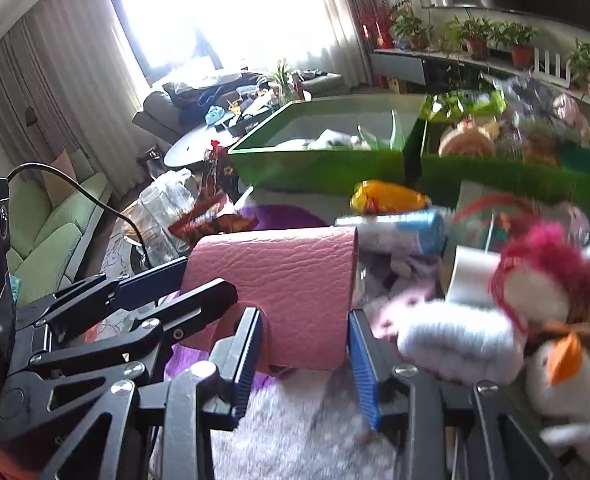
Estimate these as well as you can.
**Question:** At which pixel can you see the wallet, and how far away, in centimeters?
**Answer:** (284,286), 13.1 cm

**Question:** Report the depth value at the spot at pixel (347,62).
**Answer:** 226.3 cm

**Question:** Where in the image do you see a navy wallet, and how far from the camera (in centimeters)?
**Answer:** Can't see any navy wallet

